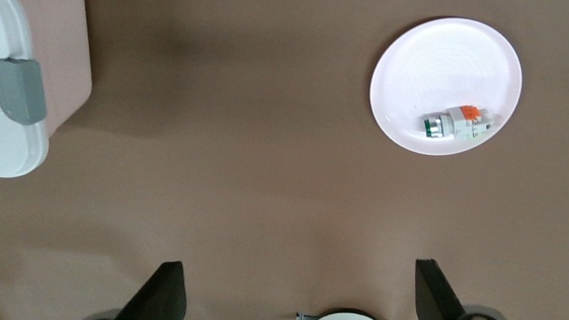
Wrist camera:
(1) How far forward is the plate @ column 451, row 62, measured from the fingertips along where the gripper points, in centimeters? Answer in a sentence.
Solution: Along the gripper's pointing direction, the plate @ column 451, row 62 lies ahead of the fingertips by 33.3 centimeters.
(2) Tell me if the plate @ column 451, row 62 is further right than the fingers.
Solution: Yes
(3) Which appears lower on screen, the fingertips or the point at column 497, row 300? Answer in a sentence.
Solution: In the picture, the point at column 497, row 300 appears lower than the fingertips.
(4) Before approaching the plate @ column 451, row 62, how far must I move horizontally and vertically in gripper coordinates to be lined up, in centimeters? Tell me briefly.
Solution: Move 16.9 centimeters to the right and 9.8 centimeters up.
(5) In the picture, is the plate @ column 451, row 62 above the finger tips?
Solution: Yes.
